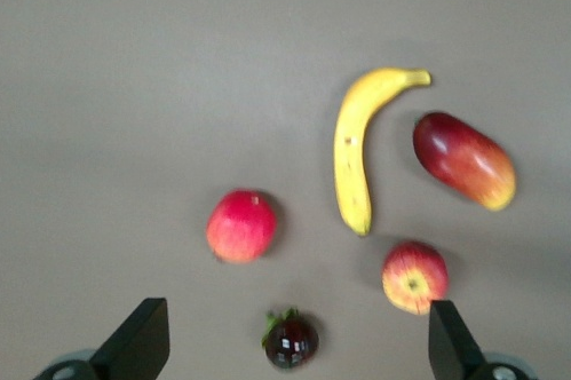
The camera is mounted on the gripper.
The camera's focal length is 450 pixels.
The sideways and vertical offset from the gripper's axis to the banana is 64mm to the right and 106mm up.
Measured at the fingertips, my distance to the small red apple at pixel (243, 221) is 321mm.
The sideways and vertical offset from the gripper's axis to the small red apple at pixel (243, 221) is 79mm to the left and 36mm down.
